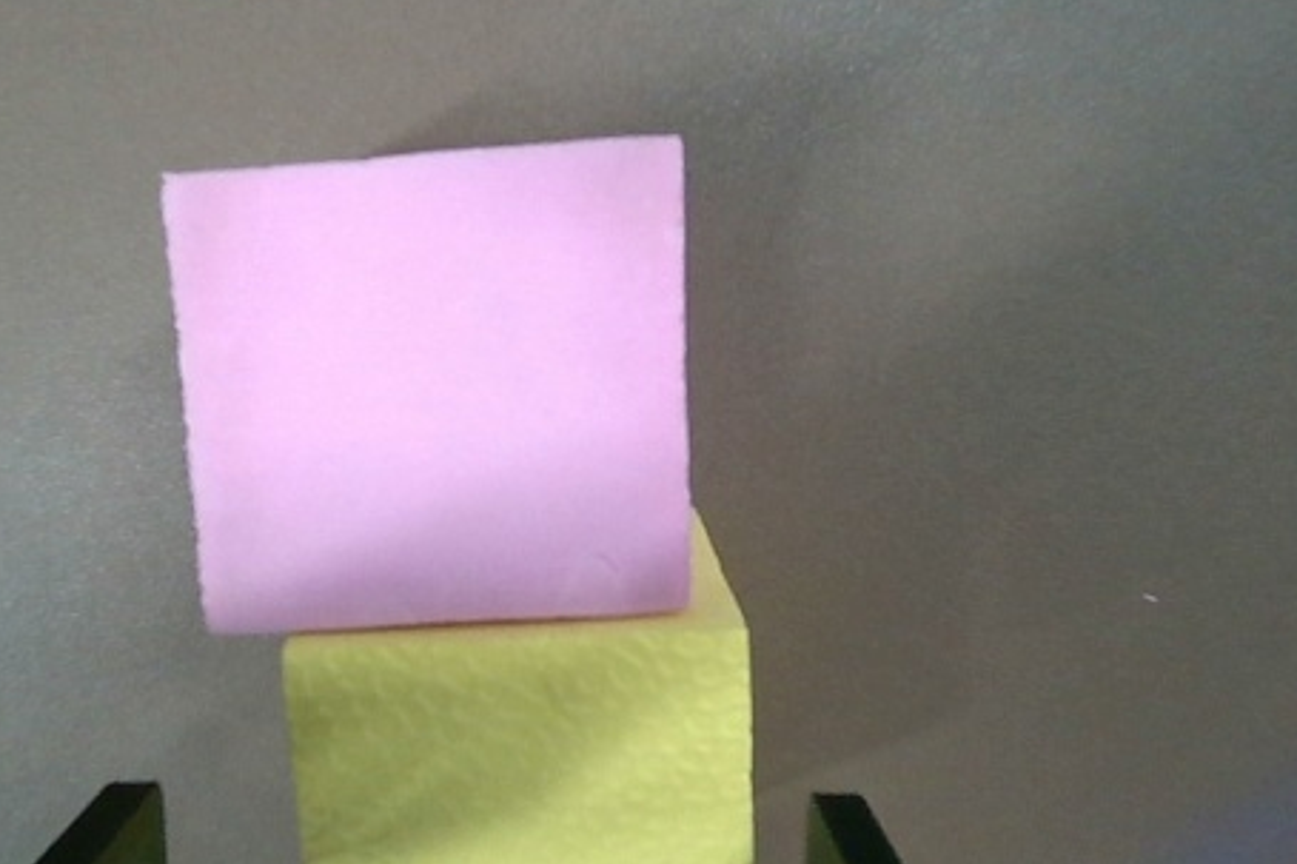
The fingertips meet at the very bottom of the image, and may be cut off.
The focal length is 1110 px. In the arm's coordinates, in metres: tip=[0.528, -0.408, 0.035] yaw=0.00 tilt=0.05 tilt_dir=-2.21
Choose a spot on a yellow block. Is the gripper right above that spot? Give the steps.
Yellow block: pixel (525, 831)
Spot straight below the gripper: (486, 849)
Gap right in the image: about 0.007 m
Gap up in the image: about 0.014 m
Image right, in the arm's axes = (cos(yaw), sin(yaw)) = (cos(0.00), sin(0.00)) = (1.000, 0.000)
Image up, in the arm's axes = (-sin(yaw), cos(yaw)) = (0.000, 1.000)
Move = gap right * image right + gap up * image up = 0.007 * (1.000, 0.000) + 0.014 * (0.000, 1.000) = (0.007, 0.014) m
Goal = tip + move = (0.528, -0.408) + (0.007, 0.014) = (0.535, -0.394) m
Length of the move = sqrt(0.007^2 + 0.014^2) = 0.016 m
Lined up (within 0.02 m)? 0.016 < 0.02, so yes
